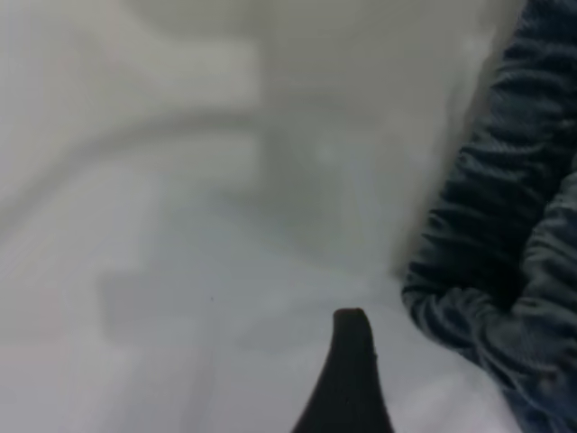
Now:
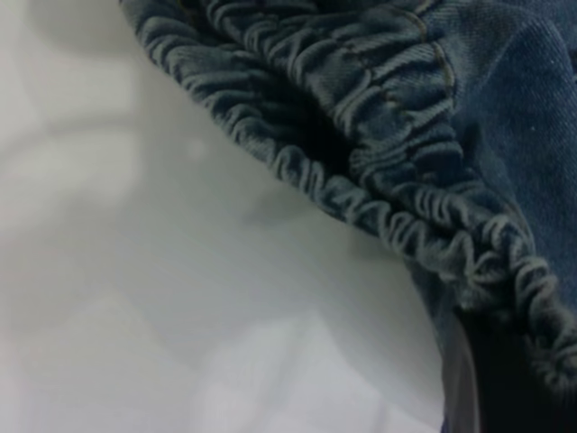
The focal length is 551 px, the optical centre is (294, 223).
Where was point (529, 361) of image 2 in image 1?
on the gripper
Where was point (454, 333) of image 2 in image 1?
on the gripper
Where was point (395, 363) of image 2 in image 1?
out of view
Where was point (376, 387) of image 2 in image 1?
out of view
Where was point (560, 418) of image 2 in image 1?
on the gripper
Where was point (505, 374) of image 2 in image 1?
on the gripper
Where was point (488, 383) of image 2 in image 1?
on the gripper
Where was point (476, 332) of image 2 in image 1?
on the gripper
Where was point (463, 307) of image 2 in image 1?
on the gripper
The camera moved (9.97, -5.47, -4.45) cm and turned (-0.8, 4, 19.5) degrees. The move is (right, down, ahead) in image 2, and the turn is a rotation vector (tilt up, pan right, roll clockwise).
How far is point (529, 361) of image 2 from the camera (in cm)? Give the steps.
Match in image 1: it moves with the camera, so can't triangulate
Depth ≈ 10.1 cm
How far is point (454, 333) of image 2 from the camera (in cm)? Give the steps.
Match in image 1: it moves with the camera, so can't triangulate
Depth ≈ 11.6 cm
